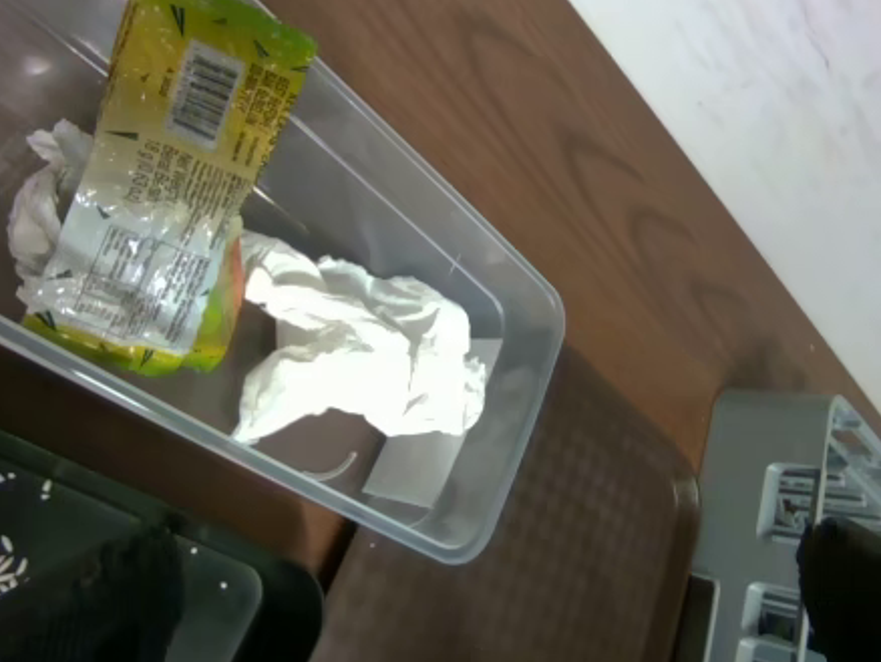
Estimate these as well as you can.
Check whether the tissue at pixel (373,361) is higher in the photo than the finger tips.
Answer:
yes
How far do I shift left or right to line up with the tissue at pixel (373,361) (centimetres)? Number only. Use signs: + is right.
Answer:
-4.9
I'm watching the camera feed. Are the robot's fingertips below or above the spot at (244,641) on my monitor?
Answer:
above
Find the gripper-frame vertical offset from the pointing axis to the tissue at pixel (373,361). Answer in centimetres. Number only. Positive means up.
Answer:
-6.8
